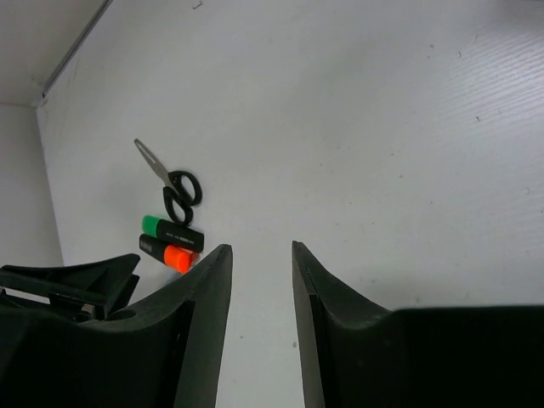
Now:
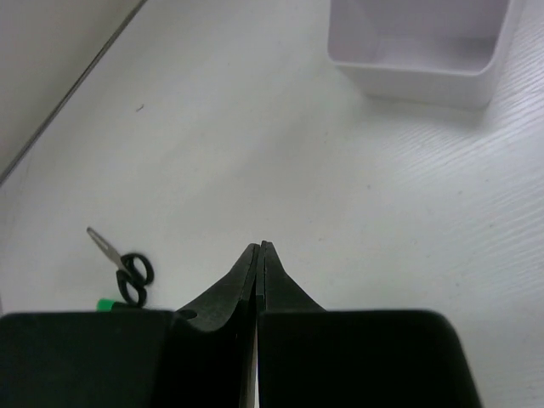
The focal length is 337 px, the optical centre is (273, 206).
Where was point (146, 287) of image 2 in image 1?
[193, 207]
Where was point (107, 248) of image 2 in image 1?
[154, 162]
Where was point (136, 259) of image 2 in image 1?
[184, 177]
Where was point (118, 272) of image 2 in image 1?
[165, 189]
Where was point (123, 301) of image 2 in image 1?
[169, 219]
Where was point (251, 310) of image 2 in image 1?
on the gripper
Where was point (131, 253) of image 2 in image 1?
[179, 171]
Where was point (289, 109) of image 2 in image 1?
[383, 11]
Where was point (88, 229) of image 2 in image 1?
[136, 140]
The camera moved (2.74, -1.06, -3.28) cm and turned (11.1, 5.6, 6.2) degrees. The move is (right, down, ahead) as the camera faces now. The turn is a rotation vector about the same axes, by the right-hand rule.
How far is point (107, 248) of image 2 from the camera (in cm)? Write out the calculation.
Same point in image 1: (154, 162)
Lens distortion: small
Corrected for the turn = (154, 162) rotated by (-11.1, -5.6, -6.2) degrees = (115, 242)
Shift in x = 115 - 107 = 8 px, too small to triangulate
Depth ~ 44.7 cm
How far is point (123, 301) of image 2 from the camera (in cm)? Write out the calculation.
Same point in image 1: (169, 219)
Lens distortion: small
Corrected for the turn = (169, 219) rotated by (-11.1, -5.6, -6.2) degrees = (134, 301)
Shift in x = 134 - 123 = 11 px
Pixels from centre = 134 - 273 = -139 px
Depth = (focal length * move right - pixels from centre * move ahead) / shift = (337 * 2.74 - (-139) * (-3.28)) / 11 = (923.38 - 455.92) / 11 = 467.46 / 11 = 42.5 cm
